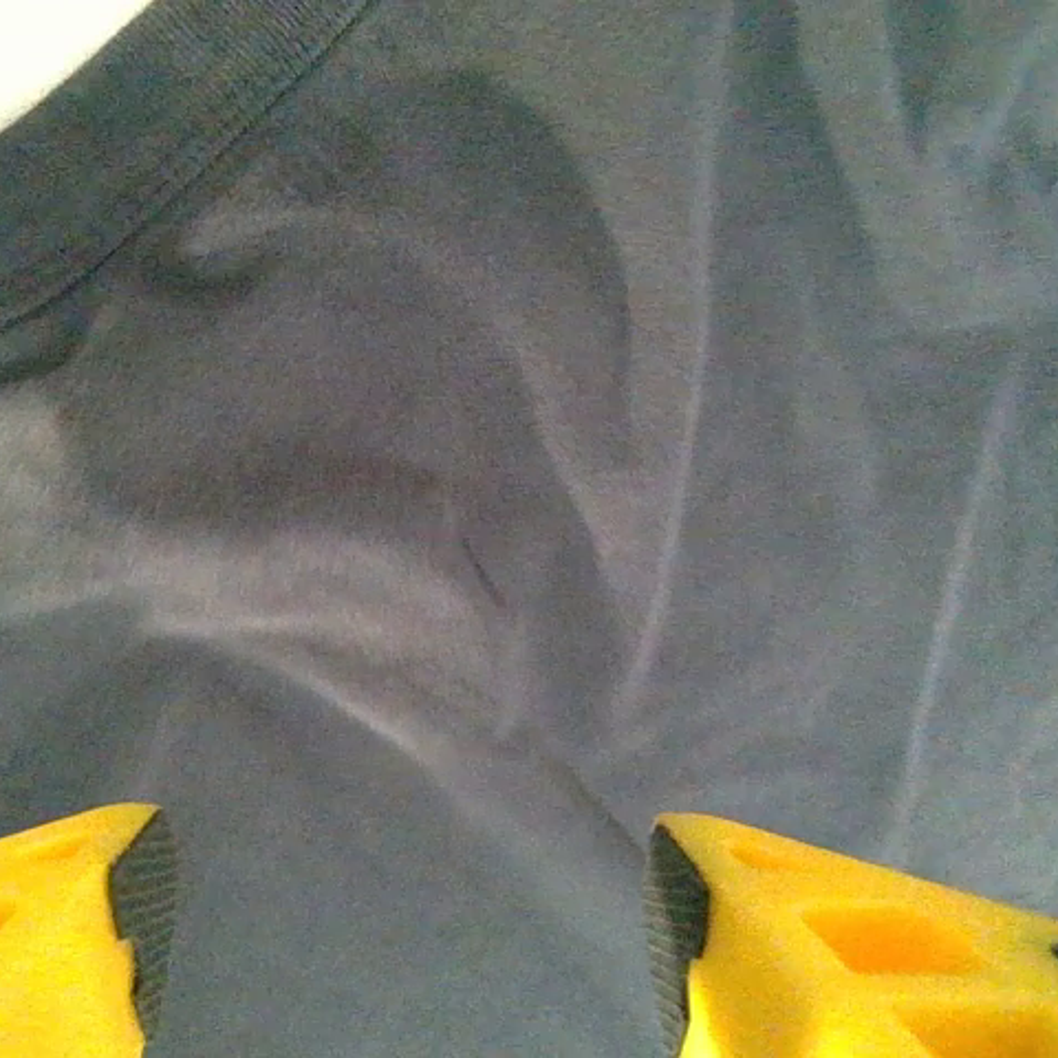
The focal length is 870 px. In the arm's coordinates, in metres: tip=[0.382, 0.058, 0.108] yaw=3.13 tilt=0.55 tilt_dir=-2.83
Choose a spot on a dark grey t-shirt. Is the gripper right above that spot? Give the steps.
Dark grey t-shirt: pixel (472, 441)
Spot straight below the gripper: (168, 586)
Offset right in the picture ≈ 0.071 m
Offset up in the picture ≈ 0.024 m
Picture right, in the arm's axes = (cos(yaw), sin(yaw)) = (cos(3.13), sin(3.13)) = (-1.000, 0.012)
Picture up, in the arm's axes = (-sin(yaw), cos(yaw)) = (-0.012, -1.000)
Move = offset right × picture right + offset up × picture up = 0.071 × (-1.000, 0.012) + 0.024 × (-0.012, -1.000) = (-0.071, -0.023) m
Goal = tip + move = (0.382, 0.058) + (-0.071, -0.023) = (0.311, 0.035) m
Length of the move = √((-0.071)² + (-0.023)²) = 0.075 m
Lined up (within 0.02 m)? 0.075 ≥ 0.02, so no
